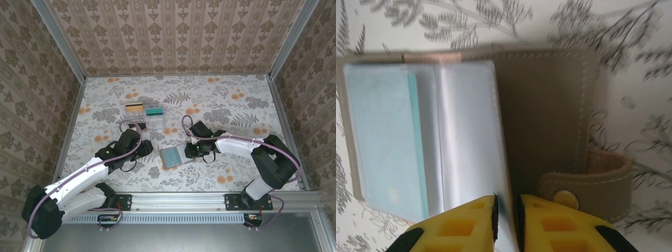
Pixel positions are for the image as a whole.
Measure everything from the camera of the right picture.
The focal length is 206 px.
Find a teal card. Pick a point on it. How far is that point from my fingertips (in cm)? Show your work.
Where the fingertips would meet: at (508, 203), depth ≈ 9.3 cm
Teal card: at (380, 136), depth ≈ 12.0 cm
Forward = object depth - fingertip depth = 12.0 - 9.3 = 2.7 cm
Right of the fingertips ≈ -7.5 cm
Down from the fingertips ≈ -2.9 cm
Distance = sqrt(forward^2 + right^2 + down^2) = sqrt(2.7^2 + (-7.5)^2 + (-2.9)^2) = 8.5 cm
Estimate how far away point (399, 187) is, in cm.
12.3
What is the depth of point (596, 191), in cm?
7.0
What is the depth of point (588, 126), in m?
0.081
